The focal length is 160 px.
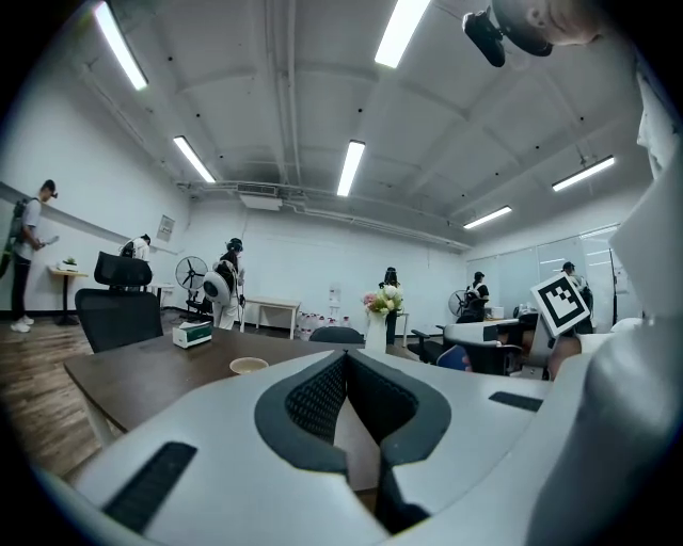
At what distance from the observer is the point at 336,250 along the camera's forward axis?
372.4 cm

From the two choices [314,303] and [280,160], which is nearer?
[280,160]

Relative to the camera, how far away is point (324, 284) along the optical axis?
3.575 meters

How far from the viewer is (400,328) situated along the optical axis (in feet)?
11.122

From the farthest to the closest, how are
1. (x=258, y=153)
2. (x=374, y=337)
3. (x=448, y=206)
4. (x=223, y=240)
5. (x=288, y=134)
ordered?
(x=448, y=206) > (x=223, y=240) > (x=258, y=153) > (x=288, y=134) > (x=374, y=337)

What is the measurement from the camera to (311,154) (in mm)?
2525

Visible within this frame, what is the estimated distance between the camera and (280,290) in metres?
3.375

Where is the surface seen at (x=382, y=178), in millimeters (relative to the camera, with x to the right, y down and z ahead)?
(860, -2004, 3136)

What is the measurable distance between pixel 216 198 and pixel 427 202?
210.97 inches

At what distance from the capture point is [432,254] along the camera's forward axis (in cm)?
409.9

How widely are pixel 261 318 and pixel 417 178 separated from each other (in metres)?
4.500

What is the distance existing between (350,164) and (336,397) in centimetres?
243.7

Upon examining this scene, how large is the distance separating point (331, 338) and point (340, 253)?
2770 mm

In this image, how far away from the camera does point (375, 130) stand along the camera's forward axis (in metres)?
2.035

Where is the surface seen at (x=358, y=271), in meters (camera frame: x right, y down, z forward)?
(0.358, -0.006, 3.706)

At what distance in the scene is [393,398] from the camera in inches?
2.50

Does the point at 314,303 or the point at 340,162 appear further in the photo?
the point at 314,303

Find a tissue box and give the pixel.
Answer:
[193,336]
